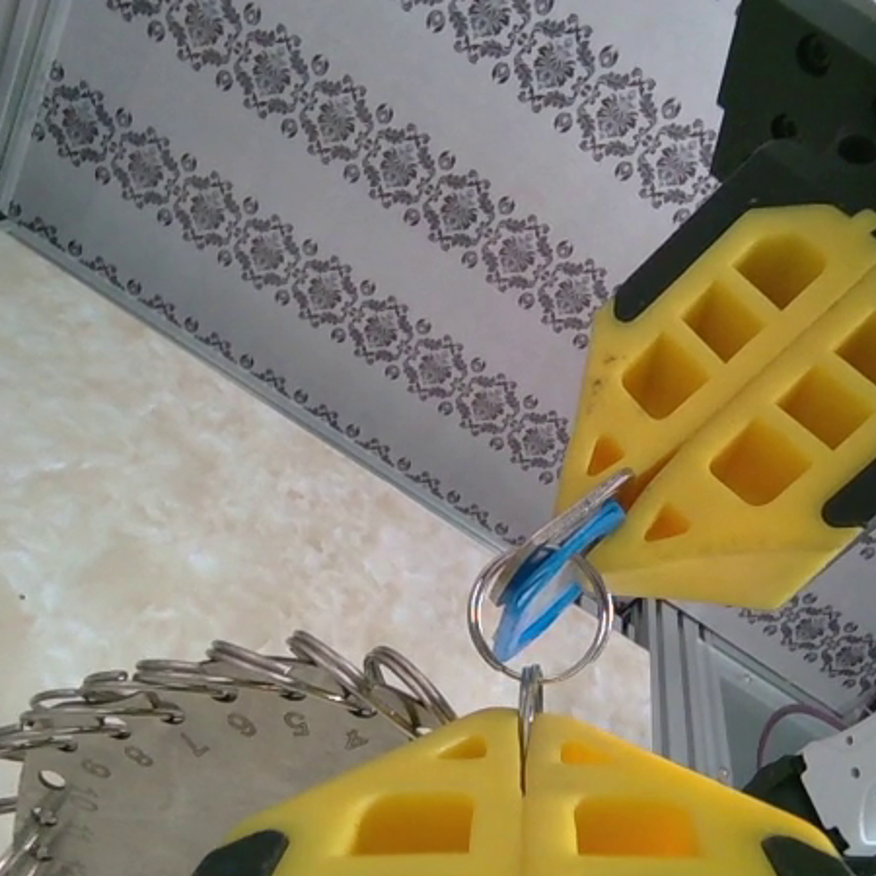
How far left/right, up/down and in/out from the fingertips is the key at (542,575)?
=> Right 0.2 centimeters; up 1.5 centimeters; forward 1.7 centimeters.
